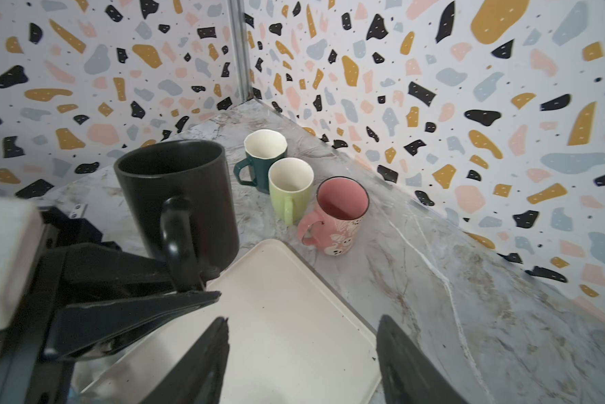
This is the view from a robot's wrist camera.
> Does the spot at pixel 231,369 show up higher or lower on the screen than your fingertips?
In the 2D image, the spot at pixel 231,369 appears lower than the fingertips.
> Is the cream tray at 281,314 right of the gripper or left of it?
left
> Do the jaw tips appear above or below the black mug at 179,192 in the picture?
The jaw tips appear below the black mug at 179,192 in the picture.
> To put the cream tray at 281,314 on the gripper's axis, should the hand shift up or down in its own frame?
Move down.
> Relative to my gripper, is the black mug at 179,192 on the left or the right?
Left.
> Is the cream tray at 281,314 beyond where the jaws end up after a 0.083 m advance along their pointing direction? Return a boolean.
True
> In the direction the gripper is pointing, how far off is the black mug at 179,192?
Still 8.5 cm.
